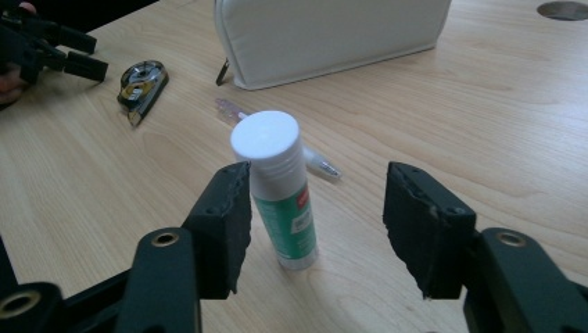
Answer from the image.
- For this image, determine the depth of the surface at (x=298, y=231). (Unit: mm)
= 147
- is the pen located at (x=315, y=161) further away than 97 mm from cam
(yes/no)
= Yes.
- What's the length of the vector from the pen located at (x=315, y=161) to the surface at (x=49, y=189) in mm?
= 221
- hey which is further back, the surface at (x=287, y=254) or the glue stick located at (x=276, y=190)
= surface at (x=287, y=254)
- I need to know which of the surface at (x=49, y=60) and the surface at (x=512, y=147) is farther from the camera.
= surface at (x=49, y=60)
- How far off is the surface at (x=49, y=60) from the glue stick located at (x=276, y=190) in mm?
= 318
